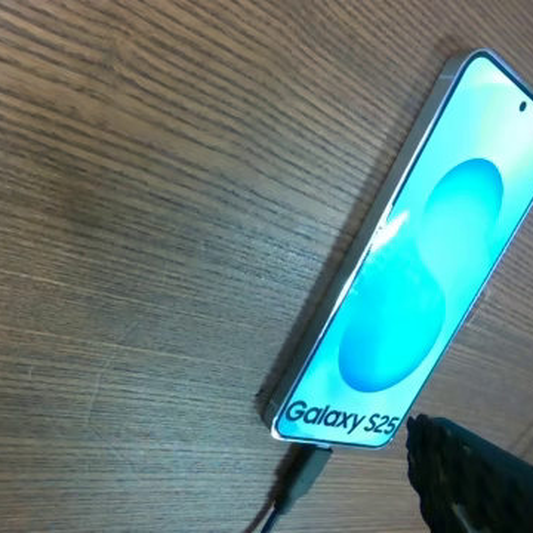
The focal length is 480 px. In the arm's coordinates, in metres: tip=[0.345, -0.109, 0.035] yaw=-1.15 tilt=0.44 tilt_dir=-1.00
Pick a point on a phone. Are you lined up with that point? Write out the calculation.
Phone: pixel (487, 138)
Spot straight below the gripper: (121, 324)
Error right in the image: about 0.126 m
Error up in the image: about 0.047 m
Image right, in the arm's axes = (cos(yaw), sin(yaw)) = (cos(-1.15), sin(-1.15)) = (0.408, -0.913)
Image up, in the arm's axes = (-sin(yaw), cos(yaw)) = (0.913, 0.408)
Move = error right * image right + error up * image up = 0.126 * (0.408, -0.913) + 0.047 * (0.913, 0.408) = (0.094, -0.096) m
New position = tip + move = (0.345, -0.109) + (0.094, -0.096) = (0.439, -0.205) m
Length of the move = sqrt(0.094^2 + (-0.096)^2) = 0.134 m
Lined up (within 0.02 m)? 0.134 >= 0.02, so no
